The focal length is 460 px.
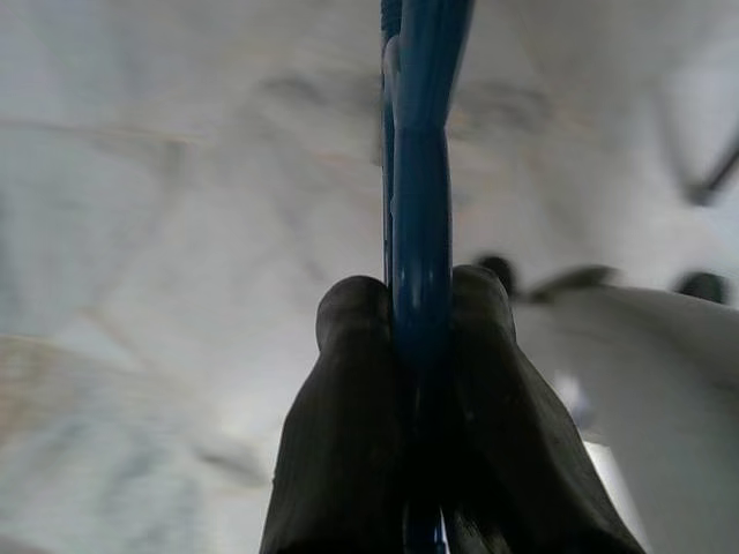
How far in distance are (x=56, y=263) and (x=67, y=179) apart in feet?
0.48

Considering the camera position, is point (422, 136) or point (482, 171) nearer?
point (422, 136)

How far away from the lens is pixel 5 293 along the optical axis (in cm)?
79.1

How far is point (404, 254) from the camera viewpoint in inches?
2.75

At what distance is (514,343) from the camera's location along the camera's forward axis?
0.07 meters

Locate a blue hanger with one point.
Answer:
(422, 139)

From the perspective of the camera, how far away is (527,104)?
561 mm

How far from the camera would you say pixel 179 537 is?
688mm

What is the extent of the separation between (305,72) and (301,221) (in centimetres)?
19.1

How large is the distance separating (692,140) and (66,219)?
0.94 metres

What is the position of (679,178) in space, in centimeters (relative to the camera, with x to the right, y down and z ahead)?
(37.3, -12.7, 55.4)

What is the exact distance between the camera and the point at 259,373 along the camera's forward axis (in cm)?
62.9

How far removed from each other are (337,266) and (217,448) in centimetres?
31.1

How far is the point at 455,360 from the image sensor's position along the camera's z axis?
69 millimetres

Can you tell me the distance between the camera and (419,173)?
6.9cm

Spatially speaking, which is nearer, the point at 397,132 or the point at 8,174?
the point at 397,132

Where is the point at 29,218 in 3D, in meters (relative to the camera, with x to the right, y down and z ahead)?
(-0.605, -0.113, 0.802)

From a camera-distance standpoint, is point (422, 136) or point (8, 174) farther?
point (8, 174)
